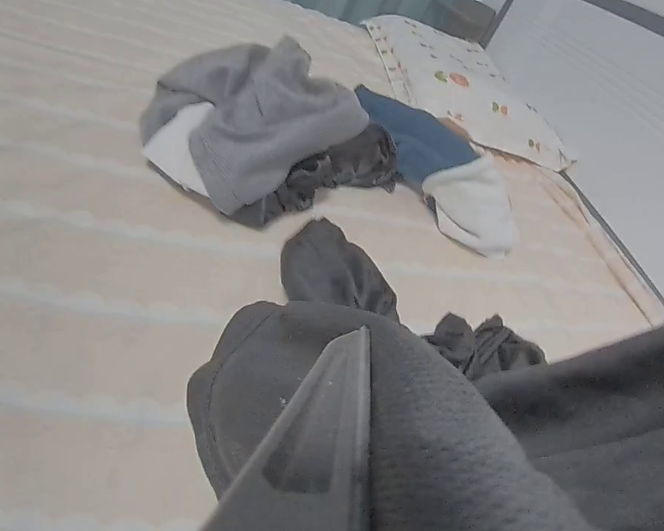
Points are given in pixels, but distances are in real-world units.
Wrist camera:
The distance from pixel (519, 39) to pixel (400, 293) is one hundred four centimetres.
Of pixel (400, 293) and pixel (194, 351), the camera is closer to pixel (194, 351).
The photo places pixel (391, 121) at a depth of forty-nine centimetres.
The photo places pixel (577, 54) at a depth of seventy-six centimetres.
